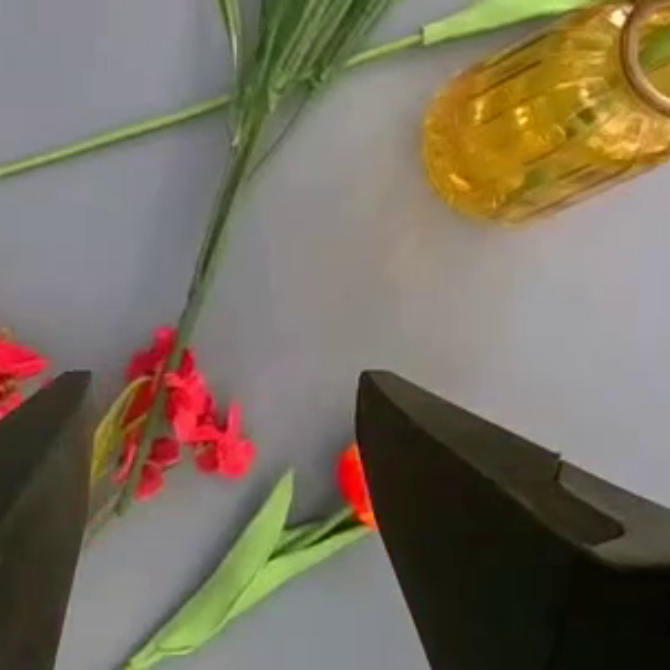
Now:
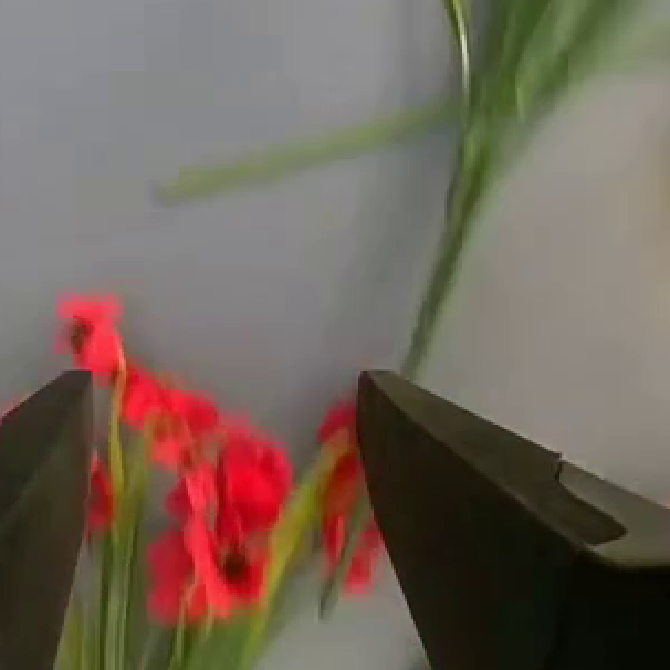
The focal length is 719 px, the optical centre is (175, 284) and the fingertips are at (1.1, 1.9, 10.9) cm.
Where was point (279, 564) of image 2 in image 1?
[93, 483]
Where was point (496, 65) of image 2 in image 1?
[259, 68]
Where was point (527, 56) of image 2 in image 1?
[282, 60]
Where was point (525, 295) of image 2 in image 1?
[281, 258]
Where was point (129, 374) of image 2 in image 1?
out of view
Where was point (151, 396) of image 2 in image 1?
out of view
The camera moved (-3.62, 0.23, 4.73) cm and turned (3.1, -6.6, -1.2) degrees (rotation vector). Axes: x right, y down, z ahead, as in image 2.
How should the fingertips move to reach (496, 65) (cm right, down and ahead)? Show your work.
Same point in image 1: (259, 68)
Lens distortion: small
Without the rotation = (259, 68) rotated by (-3.1, 6.6, 1.2) degrees = (347, 109)
Disparity in x = 347 - 496 = -149 px
Pixels from centre = 347 - 175 = 172 px
Depth = (focal length * move right - pixels from centre * move ahead) / disparity = (719 * (-3.62) - 172 * 4.73) / (-149) = (-2602.78 - 813.56) / (-149) = -3416.34 / (-149) = 22.9 cm
Right of the camera = (x - centre x) * depth / focal length = (496 - 175) * 22.9 / 719 = 10.2 cm
Down from the camera = (y - centre y) * depth / focal length = (65 - 284) * 22.9 / 719 = -7.0 cm
Offset = (right, down, depth) - fingertips = (10.2, -7.0, 22.9) - (1.1, 1.9, 10.9) = (9.1, -8.9, 12.0) cm
Would closing now pinch that exact spot? no
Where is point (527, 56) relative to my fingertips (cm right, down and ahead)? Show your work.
Same point in image 1: (282, 60)
Lens distortion: small
Without the rotation = (282, 60) rotated by (-3.1, 6.6, 1.2) degrees = (371, 100)
Disparity in x = 371 - 527 = -156 px
Pixels from centre = 371 - 175 = 196 px
Depth = (focal length * move right - pixels from centre * move ahead) / disparity = (719 * (-3.62) - 196 * 4.73) / (-156) = (-2602.78 - 927.08) / (-156) = -3529.86 / (-156) = 22.6 cm
Right of the camera = (x - centre x) * depth / focal length = (527 - 175) * 22.6 / 719 = 11.1 cm
Down from the camera = (y - centre y) * depth / focal length = (56 - 284) * 22.6 / 719 = -7.2 cm
Offset = (right, down, depth) - fingertips = (11.1, -7.2, 22.6) - (1.1, 1.9, 10.9) = (10.0, -9.1, 11.7) cm
Would closing now pinch that exact spot? no
